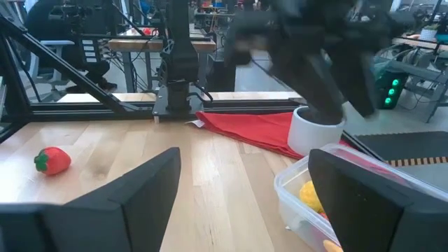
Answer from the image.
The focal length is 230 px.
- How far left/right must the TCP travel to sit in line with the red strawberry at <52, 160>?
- Left 0.285 m
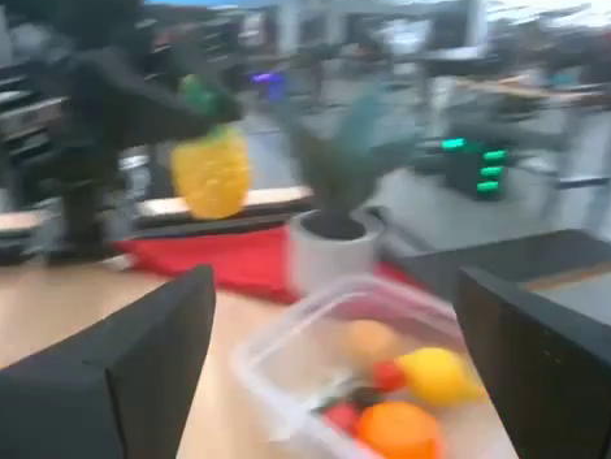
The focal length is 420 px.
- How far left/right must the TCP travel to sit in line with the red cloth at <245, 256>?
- Left 0.067 m
